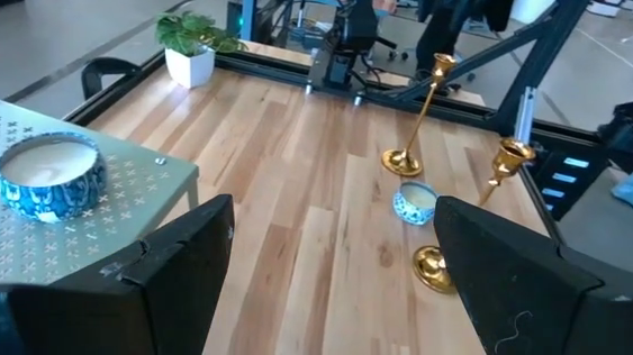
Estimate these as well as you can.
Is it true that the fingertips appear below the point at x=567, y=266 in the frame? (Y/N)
N.
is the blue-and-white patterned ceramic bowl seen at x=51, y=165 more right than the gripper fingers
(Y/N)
N.
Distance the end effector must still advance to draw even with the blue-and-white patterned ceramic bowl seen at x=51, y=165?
Approximately 0.124m.
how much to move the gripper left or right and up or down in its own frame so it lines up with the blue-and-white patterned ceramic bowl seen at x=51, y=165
Left 0.176m, down 0.031m.
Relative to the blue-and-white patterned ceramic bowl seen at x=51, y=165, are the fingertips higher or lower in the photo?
Lower.
